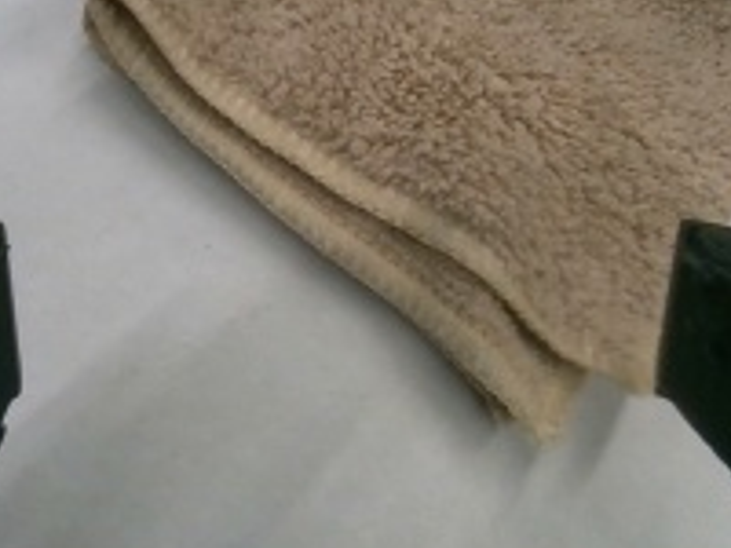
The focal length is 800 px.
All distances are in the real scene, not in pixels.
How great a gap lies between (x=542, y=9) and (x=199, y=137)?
0.086 meters

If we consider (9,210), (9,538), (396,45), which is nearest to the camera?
(9,538)

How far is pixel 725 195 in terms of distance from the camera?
0.168 m

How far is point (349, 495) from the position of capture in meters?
0.135

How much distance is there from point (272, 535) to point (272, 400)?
0.022 metres

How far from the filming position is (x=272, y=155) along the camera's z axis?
14.3cm

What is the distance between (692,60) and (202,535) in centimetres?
14.4

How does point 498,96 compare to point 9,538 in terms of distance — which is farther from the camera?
point 498,96

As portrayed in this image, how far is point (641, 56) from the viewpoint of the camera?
0.179 metres

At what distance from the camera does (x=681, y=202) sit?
16.2 cm

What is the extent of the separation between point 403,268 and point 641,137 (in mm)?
61

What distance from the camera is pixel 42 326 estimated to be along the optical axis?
131mm

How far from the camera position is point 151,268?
0.465ft

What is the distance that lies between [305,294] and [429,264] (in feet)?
0.079

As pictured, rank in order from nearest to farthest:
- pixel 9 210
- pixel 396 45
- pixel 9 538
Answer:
pixel 9 538, pixel 9 210, pixel 396 45

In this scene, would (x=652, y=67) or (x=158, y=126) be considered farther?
(x=652, y=67)

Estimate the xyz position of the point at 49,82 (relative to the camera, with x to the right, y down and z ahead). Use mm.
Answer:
(-65, -39, 153)

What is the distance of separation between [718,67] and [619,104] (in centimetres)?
3.2

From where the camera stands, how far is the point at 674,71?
17.9cm

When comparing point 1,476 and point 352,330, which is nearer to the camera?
point 1,476

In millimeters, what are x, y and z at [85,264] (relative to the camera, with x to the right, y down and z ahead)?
(-51, -2, 138)

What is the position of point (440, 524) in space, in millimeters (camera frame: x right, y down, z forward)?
(12, 41, 137)

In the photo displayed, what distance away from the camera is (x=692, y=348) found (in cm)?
9.5
